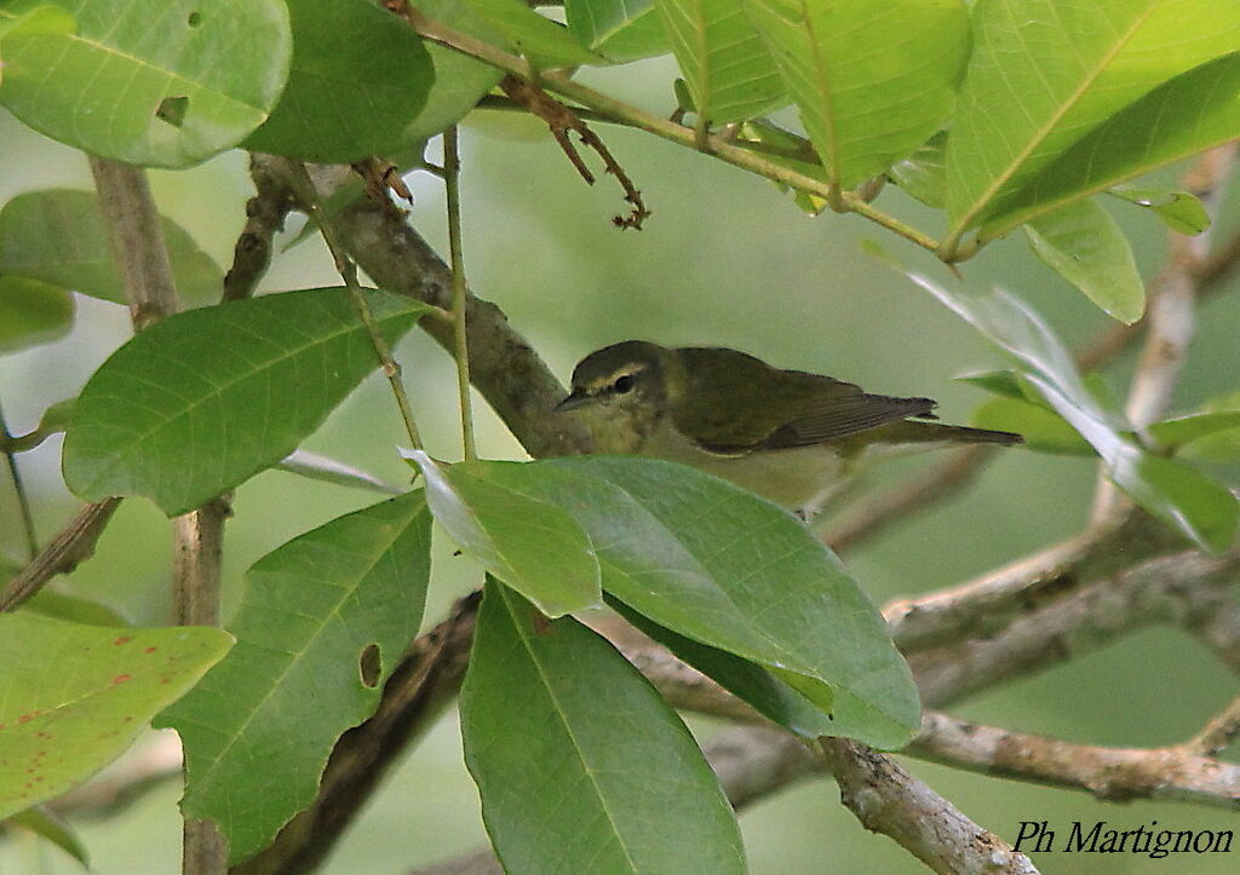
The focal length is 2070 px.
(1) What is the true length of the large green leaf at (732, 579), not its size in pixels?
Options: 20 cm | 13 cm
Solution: 13 cm
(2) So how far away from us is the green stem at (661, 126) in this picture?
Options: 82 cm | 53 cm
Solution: 53 cm
